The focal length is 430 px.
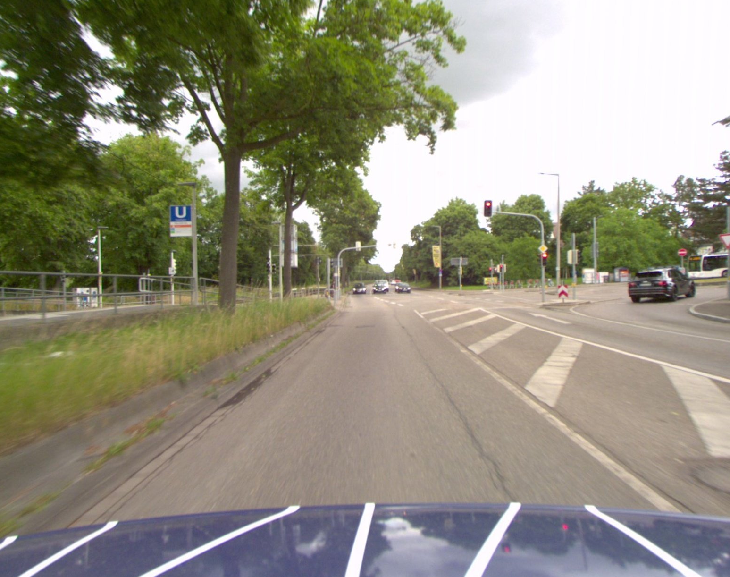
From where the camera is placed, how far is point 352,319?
67.3 ft

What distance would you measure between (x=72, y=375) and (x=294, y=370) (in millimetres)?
4423

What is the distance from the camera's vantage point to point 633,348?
9.47 m

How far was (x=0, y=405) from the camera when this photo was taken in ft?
10.8

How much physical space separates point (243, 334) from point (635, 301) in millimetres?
21890

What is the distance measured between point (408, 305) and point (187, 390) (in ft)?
73.8

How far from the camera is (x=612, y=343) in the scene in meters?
10.2

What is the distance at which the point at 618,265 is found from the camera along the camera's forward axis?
61020 mm

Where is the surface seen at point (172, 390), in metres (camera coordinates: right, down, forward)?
(-2.46, 1.30, 5.53)

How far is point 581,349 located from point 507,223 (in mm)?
70492

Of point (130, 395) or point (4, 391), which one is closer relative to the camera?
point (4, 391)

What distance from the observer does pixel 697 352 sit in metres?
8.67

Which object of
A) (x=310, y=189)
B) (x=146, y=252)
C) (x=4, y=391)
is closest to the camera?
(x=4, y=391)

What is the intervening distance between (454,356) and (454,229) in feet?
229

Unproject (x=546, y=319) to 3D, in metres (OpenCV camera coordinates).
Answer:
(6.89, 1.16, 16.19)

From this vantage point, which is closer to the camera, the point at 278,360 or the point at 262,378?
the point at 262,378

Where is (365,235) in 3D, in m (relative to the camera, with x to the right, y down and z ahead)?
(0.19, -6.78, 55.03)

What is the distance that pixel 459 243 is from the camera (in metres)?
73.2

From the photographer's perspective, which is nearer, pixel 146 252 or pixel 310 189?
pixel 310 189

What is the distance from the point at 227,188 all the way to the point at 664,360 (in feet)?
34.9

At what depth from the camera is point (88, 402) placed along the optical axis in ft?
13.7

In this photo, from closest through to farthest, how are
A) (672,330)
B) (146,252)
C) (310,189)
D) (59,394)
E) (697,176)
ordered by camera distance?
(59,394) → (672,330) → (310,189) → (146,252) → (697,176)

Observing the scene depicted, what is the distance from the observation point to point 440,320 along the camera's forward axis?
1702cm
